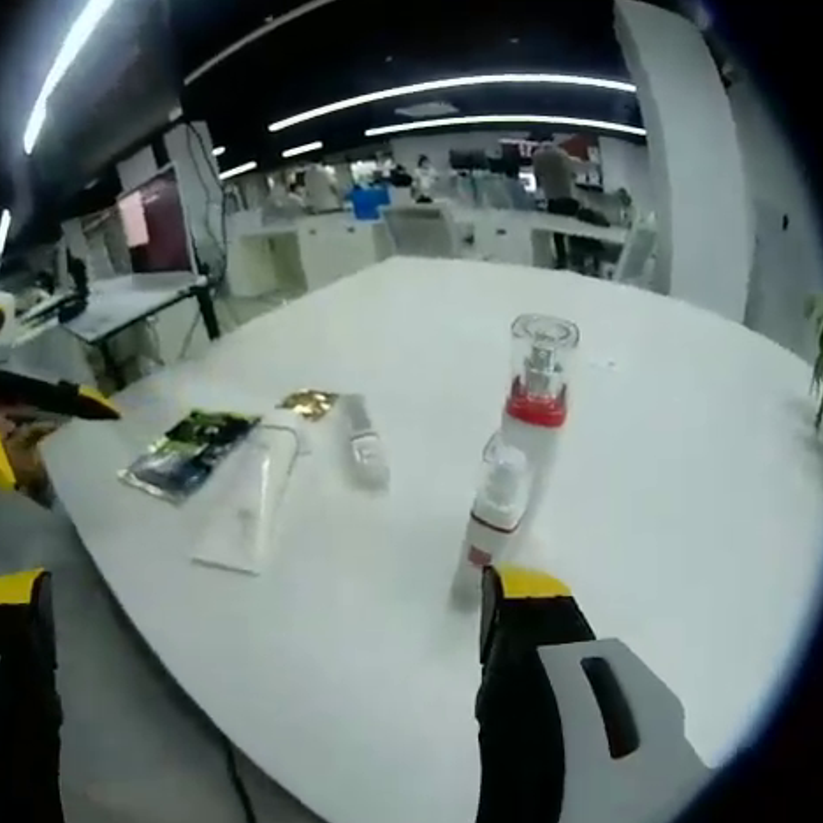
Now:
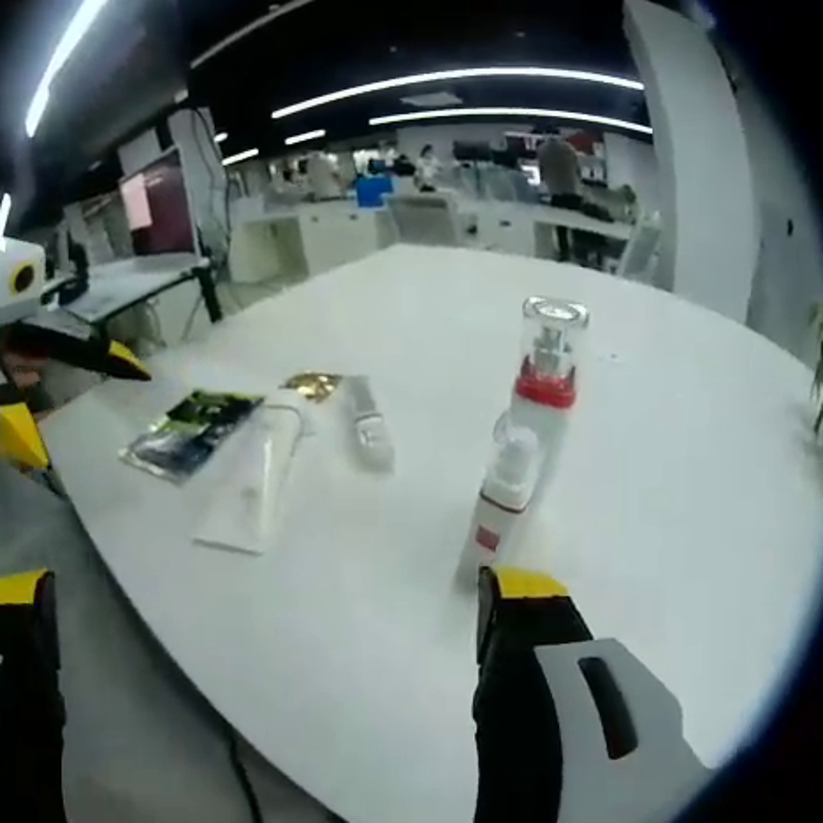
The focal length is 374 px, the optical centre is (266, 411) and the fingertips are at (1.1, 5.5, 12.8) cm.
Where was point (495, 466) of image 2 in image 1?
[485, 488]
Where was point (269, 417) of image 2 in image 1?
[266, 437]
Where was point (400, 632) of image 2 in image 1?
[395, 647]
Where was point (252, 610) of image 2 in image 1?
[249, 628]
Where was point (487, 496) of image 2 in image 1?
[479, 517]
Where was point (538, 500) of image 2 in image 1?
[530, 517]
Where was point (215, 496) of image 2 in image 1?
[212, 517]
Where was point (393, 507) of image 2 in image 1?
[388, 525]
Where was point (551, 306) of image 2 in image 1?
[541, 325]
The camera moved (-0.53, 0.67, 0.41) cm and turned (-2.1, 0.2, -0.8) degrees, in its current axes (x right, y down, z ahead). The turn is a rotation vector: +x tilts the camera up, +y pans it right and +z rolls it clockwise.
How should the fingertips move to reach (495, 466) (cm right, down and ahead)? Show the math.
Same point in image 1: (485, 488)
Lens distortion: too large to triangulate
Estimated depth: about 16.0 cm
Right of the camera: about 11.4 cm
Down from the camera: about 2.8 cm
From the fingertips = (right, down, depth) - fingertips = (11.4, 2.8, 16.0) - (1.1, 5.5, 12.8) = (10.3, -2.7, 3.2) cm
Between the fingers? no
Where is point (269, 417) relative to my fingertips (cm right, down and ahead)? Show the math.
Same point in image 1: (266, 437)
Lens distortion: small
Corrected for the turn = (266, 437) rotated by (2.1, -0.2, 0.8) degrees = (264, 423)
Disparity in y = 423 - 417 = 6 px, too small to triangulate
Estimated depth: about 37.8 cm
Right of the camera = (x - centre x) * depth / focal length = (269 - 266) * 37.8 / 374 = 0.3 cm
Down from the camera = (y - centre y) * depth / focal length = (417 - 411) * 37.8 / 374 = 0.6 cm
From the fingertips = (right, down, depth) - fingertips = (0.3, 0.6, 37.8) - (1.1, 5.5, 12.8) = (-0.8, -4.9, 25.0) cm
Between the fingers? no
